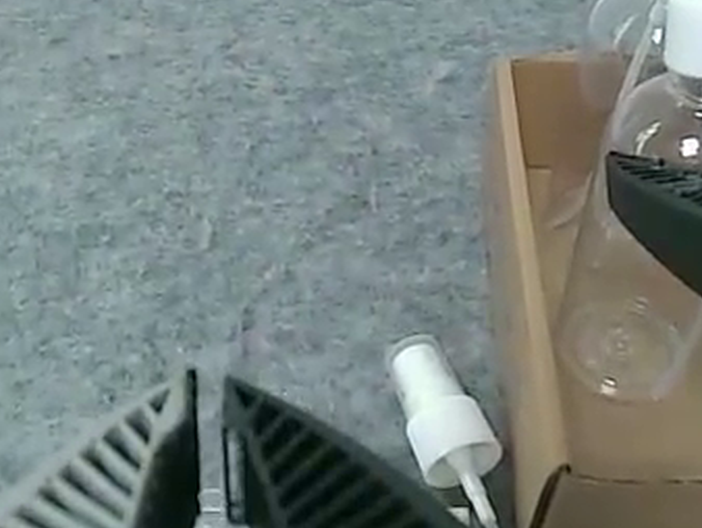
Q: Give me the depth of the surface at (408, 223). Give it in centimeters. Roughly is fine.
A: Approx. 39 centimeters
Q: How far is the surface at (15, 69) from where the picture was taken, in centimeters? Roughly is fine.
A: Approx. 45 centimeters
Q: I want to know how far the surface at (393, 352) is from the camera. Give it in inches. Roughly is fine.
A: Approx. 14 inches
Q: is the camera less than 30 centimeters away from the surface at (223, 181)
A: No
